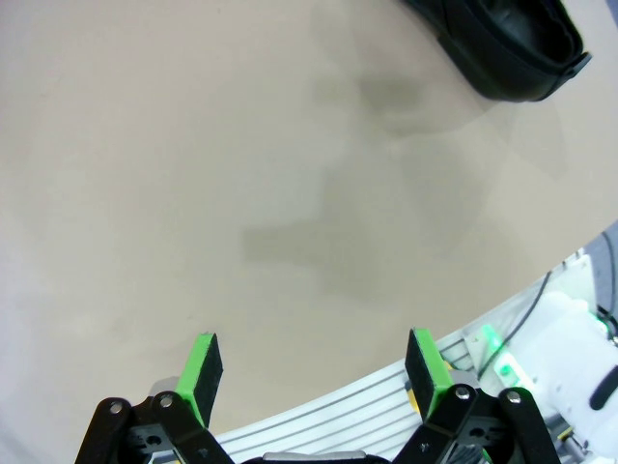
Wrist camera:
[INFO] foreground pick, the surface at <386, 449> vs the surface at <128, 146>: the surface at <128, 146>
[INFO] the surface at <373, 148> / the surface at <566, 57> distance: 6.2 inches
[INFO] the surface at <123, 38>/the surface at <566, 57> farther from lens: the surface at <123, 38>
